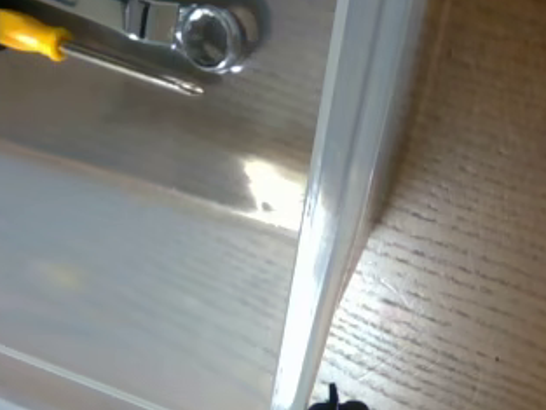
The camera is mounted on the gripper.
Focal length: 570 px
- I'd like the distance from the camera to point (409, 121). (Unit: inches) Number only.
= 6.5
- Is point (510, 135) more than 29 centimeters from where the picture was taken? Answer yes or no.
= no
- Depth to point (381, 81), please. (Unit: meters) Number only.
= 0.163
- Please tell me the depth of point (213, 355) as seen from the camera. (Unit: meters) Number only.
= 0.225
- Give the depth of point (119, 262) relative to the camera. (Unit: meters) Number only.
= 0.229
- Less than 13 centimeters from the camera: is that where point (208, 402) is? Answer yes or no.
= no
